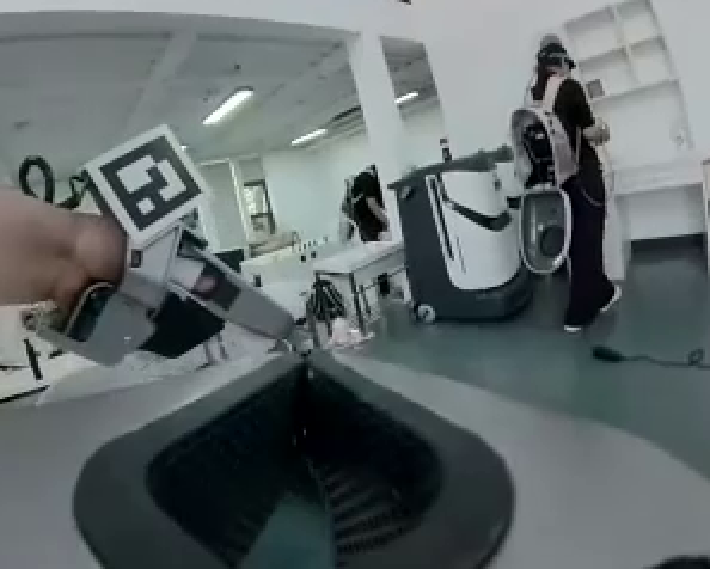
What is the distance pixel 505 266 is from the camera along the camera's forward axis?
7.385 ft

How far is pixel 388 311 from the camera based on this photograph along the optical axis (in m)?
2.923

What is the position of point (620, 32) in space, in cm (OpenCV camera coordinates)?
(197.4, -161.3, 187.4)

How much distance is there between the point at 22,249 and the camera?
18.2 cm

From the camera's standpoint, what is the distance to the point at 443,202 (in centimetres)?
220.8

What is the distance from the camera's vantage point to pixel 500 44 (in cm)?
253.1

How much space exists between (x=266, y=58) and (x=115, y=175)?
3.628 m

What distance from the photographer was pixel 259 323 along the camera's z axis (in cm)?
27.5

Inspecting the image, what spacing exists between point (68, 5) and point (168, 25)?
65.8 cm

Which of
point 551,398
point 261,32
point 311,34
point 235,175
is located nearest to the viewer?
point 551,398

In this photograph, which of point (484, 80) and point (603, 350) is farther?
point (484, 80)

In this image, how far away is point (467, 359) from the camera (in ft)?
6.550

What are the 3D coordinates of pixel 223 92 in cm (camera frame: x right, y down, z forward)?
(-152.9, -219.2, 358.2)

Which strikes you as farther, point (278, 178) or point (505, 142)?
point (278, 178)

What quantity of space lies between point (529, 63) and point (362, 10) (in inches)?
58.49

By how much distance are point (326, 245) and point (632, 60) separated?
4.318 meters

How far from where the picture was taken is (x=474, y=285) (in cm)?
226.2

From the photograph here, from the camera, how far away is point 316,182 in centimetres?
722.2

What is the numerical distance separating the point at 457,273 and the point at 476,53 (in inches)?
80.05

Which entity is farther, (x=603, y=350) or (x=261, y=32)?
(x=261, y=32)

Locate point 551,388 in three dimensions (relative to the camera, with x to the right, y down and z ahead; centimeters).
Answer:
(85.7, 48.6, 156.9)

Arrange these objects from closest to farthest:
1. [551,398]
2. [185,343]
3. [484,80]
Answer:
[185,343] → [551,398] → [484,80]

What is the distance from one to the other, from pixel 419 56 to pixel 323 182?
151.49 inches
